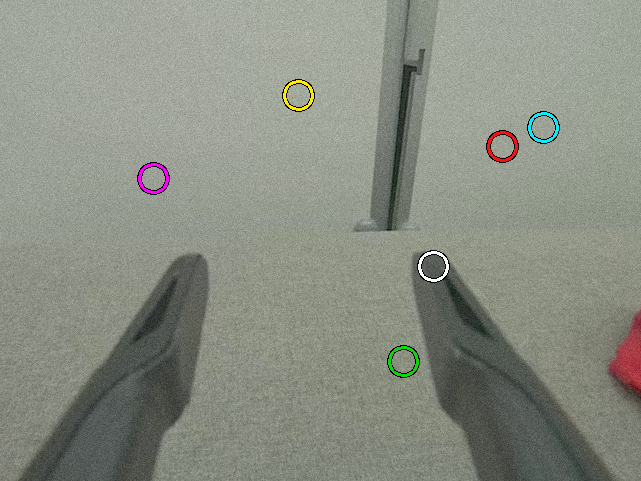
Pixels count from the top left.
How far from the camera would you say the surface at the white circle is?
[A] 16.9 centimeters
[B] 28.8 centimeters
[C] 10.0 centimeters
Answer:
C
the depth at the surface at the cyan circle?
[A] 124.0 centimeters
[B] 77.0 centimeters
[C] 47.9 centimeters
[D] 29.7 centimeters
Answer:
B
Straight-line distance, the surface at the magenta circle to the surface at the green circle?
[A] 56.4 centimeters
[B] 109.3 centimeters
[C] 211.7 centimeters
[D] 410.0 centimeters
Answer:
A
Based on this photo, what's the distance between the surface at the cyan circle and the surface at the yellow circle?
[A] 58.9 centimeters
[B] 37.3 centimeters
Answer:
B
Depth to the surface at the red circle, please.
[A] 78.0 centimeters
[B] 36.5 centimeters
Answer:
A
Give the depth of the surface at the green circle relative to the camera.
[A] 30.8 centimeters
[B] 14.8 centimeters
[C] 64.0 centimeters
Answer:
A
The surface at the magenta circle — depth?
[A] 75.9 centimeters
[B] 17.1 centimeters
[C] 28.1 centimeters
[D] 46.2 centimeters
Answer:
A
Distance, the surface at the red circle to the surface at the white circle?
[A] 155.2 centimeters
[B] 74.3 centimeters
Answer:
B
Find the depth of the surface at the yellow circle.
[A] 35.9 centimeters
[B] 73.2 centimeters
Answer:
B
